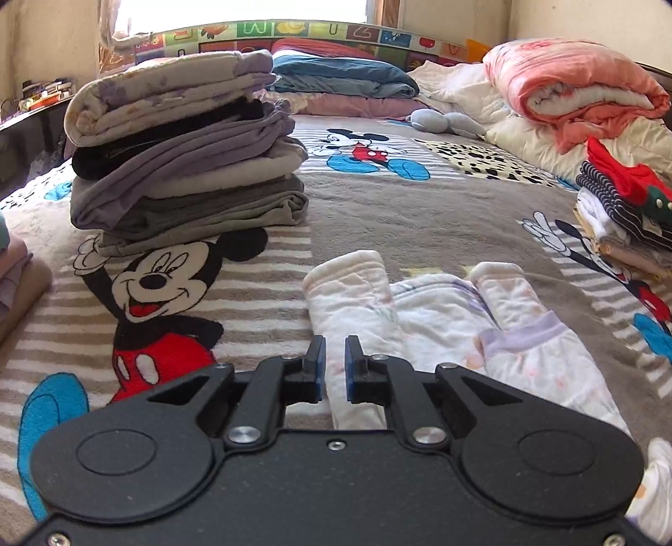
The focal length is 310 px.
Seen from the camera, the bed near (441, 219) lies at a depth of 37.9 centimeters.
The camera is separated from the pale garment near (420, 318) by 21.8 centimeters.
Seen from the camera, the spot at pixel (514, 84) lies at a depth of 65.8 centimeters.
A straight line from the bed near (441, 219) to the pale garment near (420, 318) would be 20.3 centimeters long.
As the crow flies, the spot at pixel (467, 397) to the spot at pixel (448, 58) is 179.7 centimeters.
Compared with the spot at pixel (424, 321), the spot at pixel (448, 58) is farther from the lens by 110.2 centimeters.
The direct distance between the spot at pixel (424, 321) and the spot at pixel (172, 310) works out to 19.4 centimeters.
